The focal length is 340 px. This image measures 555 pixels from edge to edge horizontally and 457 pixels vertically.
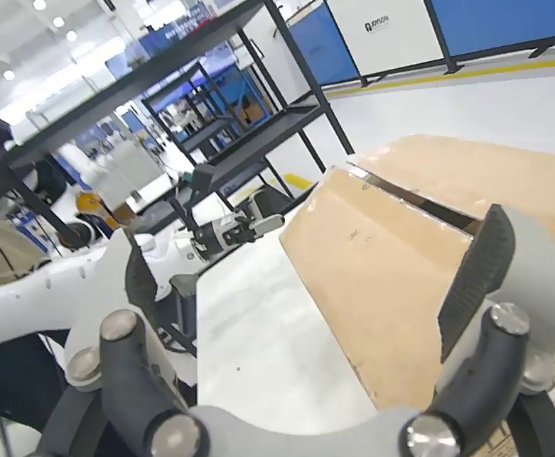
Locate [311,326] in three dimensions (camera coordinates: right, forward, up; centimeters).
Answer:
(5.0, 53.0, -15.0)

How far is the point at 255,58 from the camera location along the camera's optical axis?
1149 millimetres

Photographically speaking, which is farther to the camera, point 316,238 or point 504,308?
point 316,238

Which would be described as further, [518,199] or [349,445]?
[518,199]

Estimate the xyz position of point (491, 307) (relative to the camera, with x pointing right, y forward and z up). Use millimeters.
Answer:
(44, 68, -17)

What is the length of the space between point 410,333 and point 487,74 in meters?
2.667

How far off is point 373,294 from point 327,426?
0.220 metres

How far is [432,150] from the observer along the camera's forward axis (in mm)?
350

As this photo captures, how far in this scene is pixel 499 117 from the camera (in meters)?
1.706

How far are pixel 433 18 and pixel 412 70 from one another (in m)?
0.710

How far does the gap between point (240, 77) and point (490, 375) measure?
3707 millimetres

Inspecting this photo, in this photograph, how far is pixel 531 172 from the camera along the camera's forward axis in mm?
251

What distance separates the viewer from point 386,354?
0.224m

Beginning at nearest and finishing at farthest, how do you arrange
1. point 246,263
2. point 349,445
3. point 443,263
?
point 349,445, point 443,263, point 246,263

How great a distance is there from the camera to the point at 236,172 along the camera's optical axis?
0.947 m

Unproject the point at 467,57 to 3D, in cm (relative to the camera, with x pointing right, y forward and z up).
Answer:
(144.8, 234.9, 129.8)

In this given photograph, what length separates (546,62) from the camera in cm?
182.7

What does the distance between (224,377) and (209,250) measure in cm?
19.1

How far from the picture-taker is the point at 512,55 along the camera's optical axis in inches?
83.93

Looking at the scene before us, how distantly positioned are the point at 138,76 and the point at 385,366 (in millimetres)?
889

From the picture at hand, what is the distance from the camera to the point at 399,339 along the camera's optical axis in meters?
0.222

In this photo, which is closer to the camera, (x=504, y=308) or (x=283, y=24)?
(x=504, y=308)

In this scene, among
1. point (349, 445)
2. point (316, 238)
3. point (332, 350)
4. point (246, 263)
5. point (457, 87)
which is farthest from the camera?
point (457, 87)
